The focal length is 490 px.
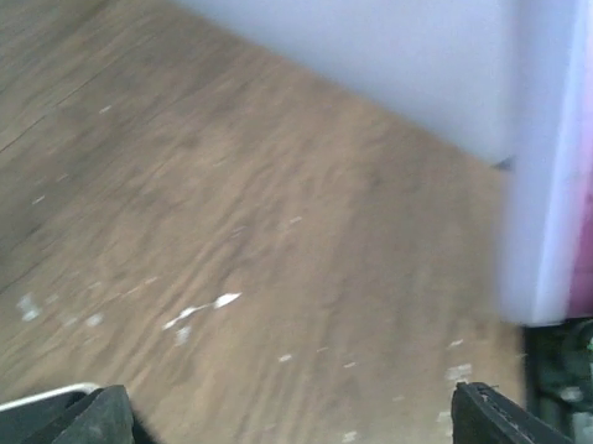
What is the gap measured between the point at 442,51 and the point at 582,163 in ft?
2.152

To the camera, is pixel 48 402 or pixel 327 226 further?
pixel 327 226

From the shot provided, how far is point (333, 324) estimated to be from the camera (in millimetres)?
432

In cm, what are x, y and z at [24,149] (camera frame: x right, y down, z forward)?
(-24.9, -6.7, 43.8)

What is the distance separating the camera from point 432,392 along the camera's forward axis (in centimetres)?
42.2

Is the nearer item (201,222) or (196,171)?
(201,222)

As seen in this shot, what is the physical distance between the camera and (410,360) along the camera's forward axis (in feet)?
1.433

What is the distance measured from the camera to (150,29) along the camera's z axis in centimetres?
63.4

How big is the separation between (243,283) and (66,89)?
28.8cm

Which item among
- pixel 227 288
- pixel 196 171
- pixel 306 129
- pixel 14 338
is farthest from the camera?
pixel 306 129

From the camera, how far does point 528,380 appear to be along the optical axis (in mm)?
469

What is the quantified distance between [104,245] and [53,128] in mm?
149

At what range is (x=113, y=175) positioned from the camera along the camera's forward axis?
0.455 m

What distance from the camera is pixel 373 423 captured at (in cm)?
38.3

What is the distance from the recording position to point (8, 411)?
0.278 m

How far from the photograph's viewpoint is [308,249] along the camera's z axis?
481 millimetres

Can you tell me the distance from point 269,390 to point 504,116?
0.560 m

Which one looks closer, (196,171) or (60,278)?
(60,278)

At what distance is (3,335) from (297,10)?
0.581 m

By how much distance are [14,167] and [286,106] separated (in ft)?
1.072

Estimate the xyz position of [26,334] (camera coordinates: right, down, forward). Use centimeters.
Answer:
(-19.1, 8.0, 33.5)

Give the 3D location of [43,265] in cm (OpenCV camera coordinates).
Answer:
(-19.8, 3.4, 37.4)

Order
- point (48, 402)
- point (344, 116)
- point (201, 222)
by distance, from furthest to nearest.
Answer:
point (344, 116), point (201, 222), point (48, 402)
